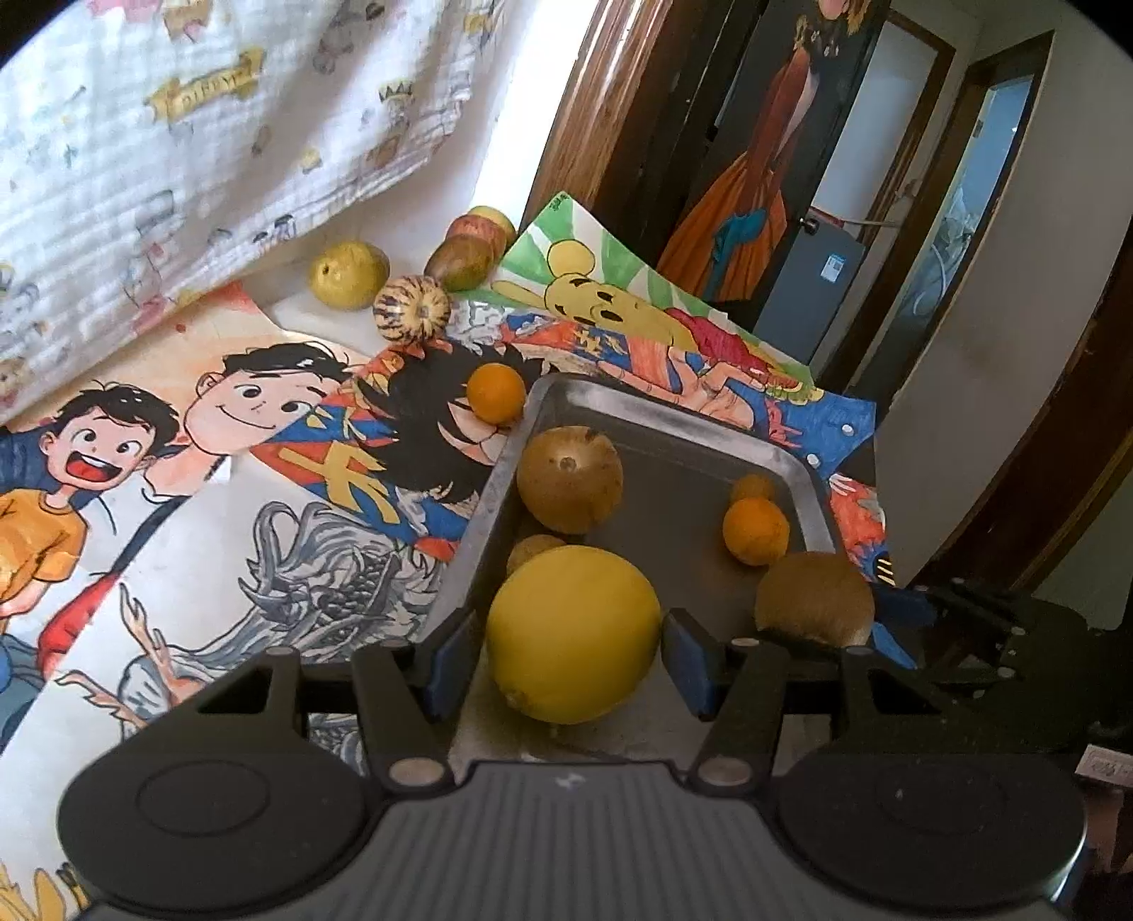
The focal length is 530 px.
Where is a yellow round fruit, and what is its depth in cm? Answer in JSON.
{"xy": [352, 270], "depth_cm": 32.6}
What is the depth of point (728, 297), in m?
1.202
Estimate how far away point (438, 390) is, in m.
0.312
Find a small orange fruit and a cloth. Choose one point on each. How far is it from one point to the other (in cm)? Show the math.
Small orange fruit: pixel (757, 532), depth: about 26.0 cm
Cloth: pixel (246, 151), depth: about 20.3 cm
Offset in the image plane: about 34.6 cm
Depth offset = 26.0 - 20.3 = 5.7 cm
Distance = sqrt(offset in the image plane^2 + depth offset^2) = sqrt(34.6^2 + 5.7^2) = 35.1 cm
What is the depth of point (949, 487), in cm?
101.1
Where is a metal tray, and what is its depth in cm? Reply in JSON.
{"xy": [682, 462], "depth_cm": 33.3}
